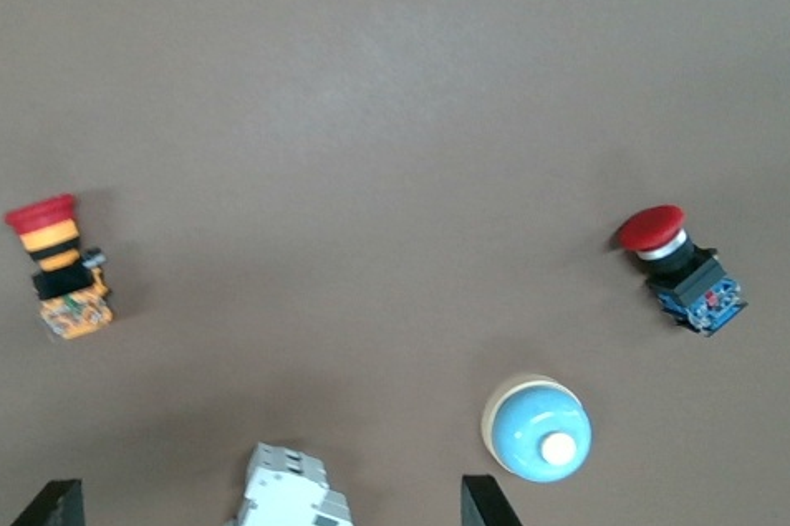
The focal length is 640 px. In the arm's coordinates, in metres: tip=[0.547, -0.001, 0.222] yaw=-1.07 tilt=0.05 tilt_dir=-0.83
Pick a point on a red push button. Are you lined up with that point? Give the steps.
Red push button: at (676, 263)
Where the gripper would land: (273, 315)
Error right in the image ≈ 0.238 m
Error up in the image ≈ 0.031 m
Image right, in the arm's axes = (cos(yaw), sin(yaw)) = (cos(-1.07), sin(-1.07)) = (0.480, -0.877)
Image up, in the arm's axes = (-sin(yaw), cos(yaw)) = (0.877, 0.480)
Move = error right · image right + error up · image up = 0.238 · (0.480, -0.877) + 0.031 · (0.877, 0.480) = (0.141, -0.194) m
Target = tip + move = (0.547, -0.001) + (0.141, -0.194) = (0.688, -0.195) m
Length of the move = √(0.141² + (-0.194)²) = 0.240 m
Lined up (within 0.02 m)? 0.240 ≥ 0.02, so no
